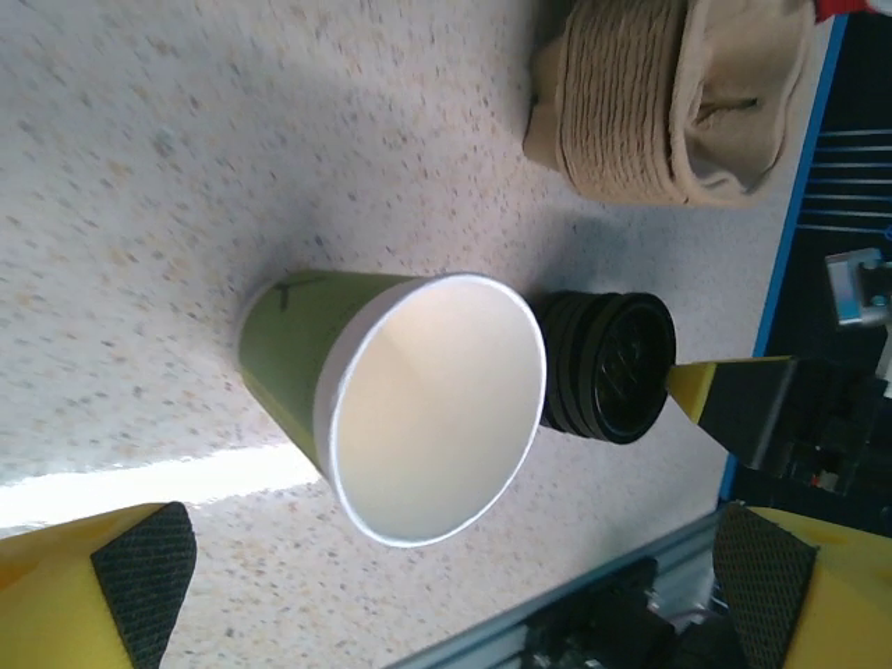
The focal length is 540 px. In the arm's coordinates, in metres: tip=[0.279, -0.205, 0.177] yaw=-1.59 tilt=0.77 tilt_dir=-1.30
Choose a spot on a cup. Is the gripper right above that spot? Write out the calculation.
Cup: pixel (404, 382)
Spot straight below the gripper: (168, 338)
Error right in the picture ≈ 0.072 m
Error up in the picture ≈ -0.021 m
Picture right, in the arm's axes = (cos(yaw), sin(yaw)) = (cos(-1.59), sin(-1.59)) = (-0.019, -1.000)
Picture up, in the arm's axes = (-sin(yaw), cos(yaw)) = (1.000, -0.019)
Move = error right × picture right + error up × picture up = 0.072 × (-0.019, -1.000) + (-0.021) × (1.000, -0.019) = (-0.022, -0.072) m
Goal = tip + move = (0.279, -0.205) + (-0.022, -0.072) = (0.257, -0.277) m
Distance to move = √((-0.022)² + (-0.072)²) = 0.075 m
Lined up (within 0.02 m)? 0.075 ≥ 0.02, so no
